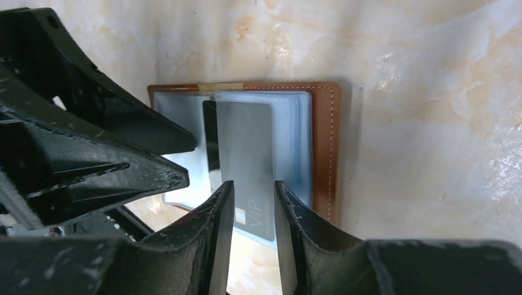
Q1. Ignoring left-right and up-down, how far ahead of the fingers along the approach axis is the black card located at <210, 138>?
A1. 4 centimeters or so.

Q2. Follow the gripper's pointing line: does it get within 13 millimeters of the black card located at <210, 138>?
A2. no

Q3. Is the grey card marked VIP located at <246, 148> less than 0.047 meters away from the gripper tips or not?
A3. yes

